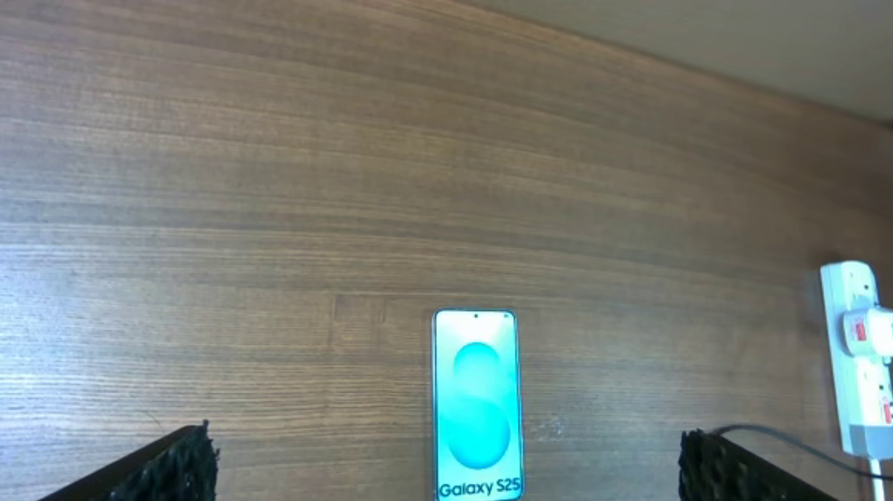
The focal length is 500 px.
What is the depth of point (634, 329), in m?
0.457
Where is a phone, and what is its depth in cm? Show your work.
Pixel: (475, 333)
Opposite edges: (434, 408), (521, 405)
Apparent span = sqrt((521 - 434)**2 + (408 - 405)**2) = 87 px
Physical span ~ 6.9 cm
Distance = focal length * physical span / apparent span = 500 * 6.9 / 87 = 39.7 cm
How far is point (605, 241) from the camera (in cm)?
46.6
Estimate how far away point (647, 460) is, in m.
0.434
